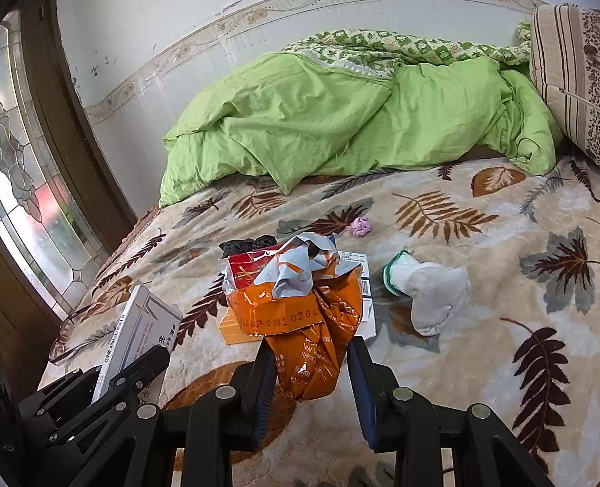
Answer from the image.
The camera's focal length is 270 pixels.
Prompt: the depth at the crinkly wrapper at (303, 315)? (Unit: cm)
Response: Roughly 11 centimeters.

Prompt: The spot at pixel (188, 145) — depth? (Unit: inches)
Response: Roughly 25 inches.

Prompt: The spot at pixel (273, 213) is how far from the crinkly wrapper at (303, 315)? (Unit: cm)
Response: Roughly 39 centimeters.

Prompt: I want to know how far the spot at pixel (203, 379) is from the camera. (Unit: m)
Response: Roughly 0.23 meters.

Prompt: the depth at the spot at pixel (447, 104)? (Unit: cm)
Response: Roughly 45 centimeters.

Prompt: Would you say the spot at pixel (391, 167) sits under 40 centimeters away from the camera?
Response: No.

